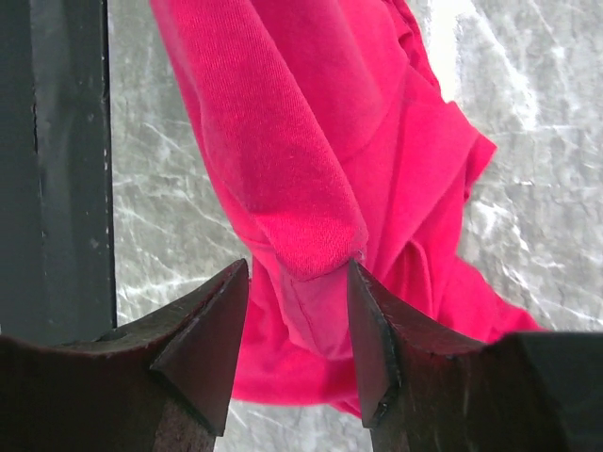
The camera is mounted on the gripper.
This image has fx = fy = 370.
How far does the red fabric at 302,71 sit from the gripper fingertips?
0.077 metres.
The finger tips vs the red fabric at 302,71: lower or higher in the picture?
Lower.
